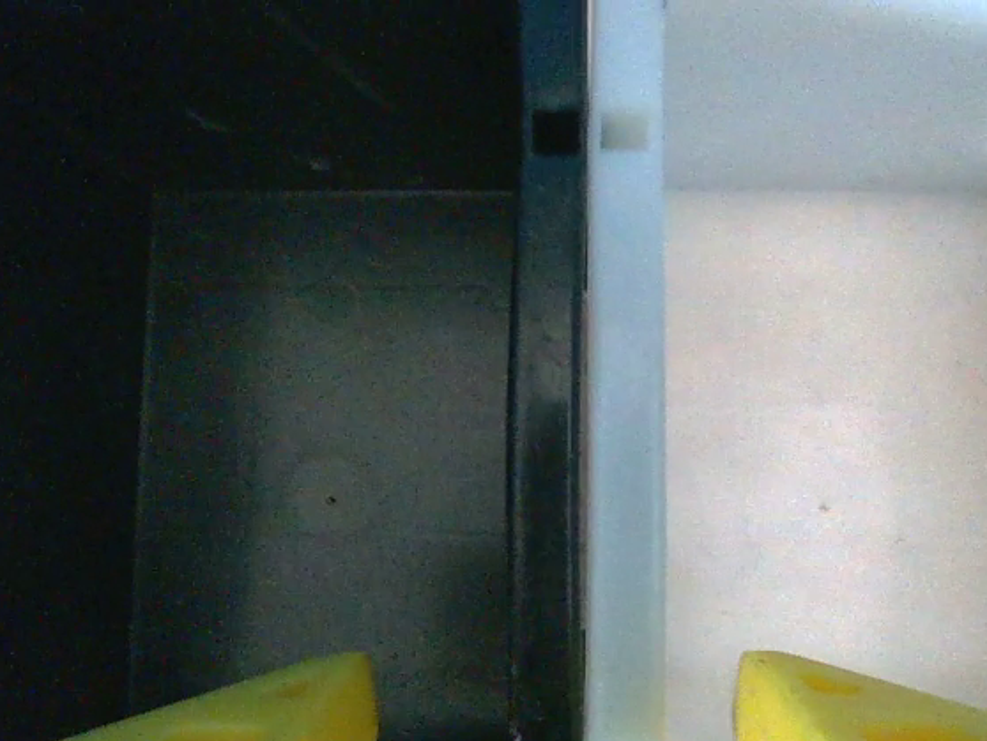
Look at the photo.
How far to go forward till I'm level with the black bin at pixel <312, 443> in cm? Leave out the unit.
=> 8.7
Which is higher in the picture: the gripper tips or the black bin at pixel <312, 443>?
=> the black bin at pixel <312, 443>
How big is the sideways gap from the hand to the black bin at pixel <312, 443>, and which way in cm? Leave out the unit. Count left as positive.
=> 6.0
